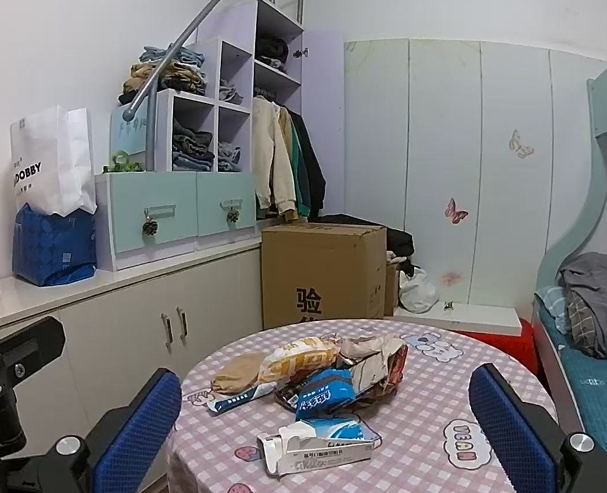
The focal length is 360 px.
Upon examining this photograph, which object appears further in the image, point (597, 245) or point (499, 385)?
point (597, 245)

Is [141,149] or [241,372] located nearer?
[241,372]

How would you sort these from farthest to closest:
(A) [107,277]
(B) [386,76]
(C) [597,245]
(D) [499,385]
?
(B) [386,76] → (C) [597,245] → (A) [107,277] → (D) [499,385]

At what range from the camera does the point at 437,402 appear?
44.1 cm

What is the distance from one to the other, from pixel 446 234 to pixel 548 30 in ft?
4.50

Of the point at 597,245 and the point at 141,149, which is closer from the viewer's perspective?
the point at 141,149

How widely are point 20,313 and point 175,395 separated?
78.8cm

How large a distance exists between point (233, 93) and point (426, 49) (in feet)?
3.58

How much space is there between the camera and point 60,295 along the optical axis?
0.73m

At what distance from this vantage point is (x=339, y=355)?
1.674 ft

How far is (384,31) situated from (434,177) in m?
0.93

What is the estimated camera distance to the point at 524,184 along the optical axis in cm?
158.6

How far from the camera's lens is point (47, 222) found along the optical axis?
2.625 feet

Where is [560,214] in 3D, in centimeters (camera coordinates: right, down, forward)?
(132.8, -18.9, 151.4)

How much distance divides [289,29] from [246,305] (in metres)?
1.56

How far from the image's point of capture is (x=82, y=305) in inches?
30.23

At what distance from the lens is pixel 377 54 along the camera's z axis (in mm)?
1823

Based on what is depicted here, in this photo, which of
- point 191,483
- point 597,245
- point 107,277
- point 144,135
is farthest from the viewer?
point 597,245

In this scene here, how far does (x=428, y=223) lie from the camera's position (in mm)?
1843

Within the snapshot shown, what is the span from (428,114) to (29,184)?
71.48 inches

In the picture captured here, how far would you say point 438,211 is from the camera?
5.938 feet

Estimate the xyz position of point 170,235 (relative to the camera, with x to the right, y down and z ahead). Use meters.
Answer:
(-0.457, -0.042, 1.173)

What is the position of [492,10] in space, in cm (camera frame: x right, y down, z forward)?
(103.9, -137.3, 149.7)
